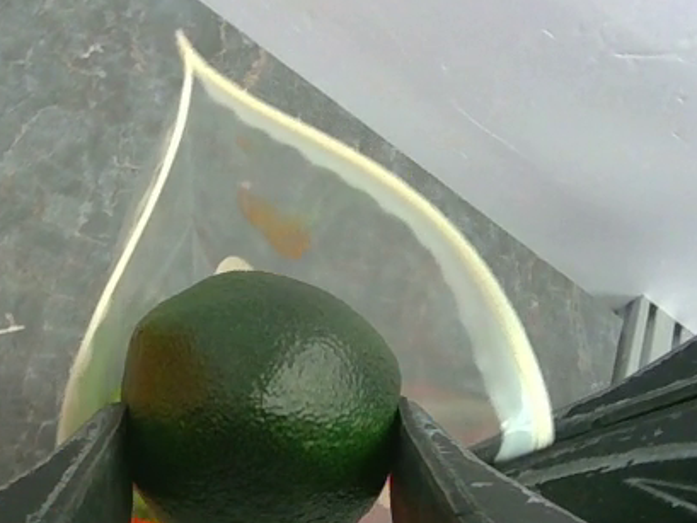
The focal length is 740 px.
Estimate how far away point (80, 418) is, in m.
0.164
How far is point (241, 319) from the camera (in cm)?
12.6
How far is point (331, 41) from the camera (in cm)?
63.1
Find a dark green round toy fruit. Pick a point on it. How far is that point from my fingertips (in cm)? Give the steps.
Where the fingertips would meet: at (262, 421), depth: about 14.9 cm
Dark green round toy fruit: at (261, 408), depth: about 11.9 cm
Forward = object depth - fingertip depth = 11.9 - 14.9 = -3.0 cm
Right of the fingertips: about 0.0 cm
Down from the fingertips: about -0.6 cm
Total distance = sqrt(forward^2 + right^2 + down^2) = sqrt((-3.0)^2 + 0.0^2 + (-0.6)^2) = 3.1 cm
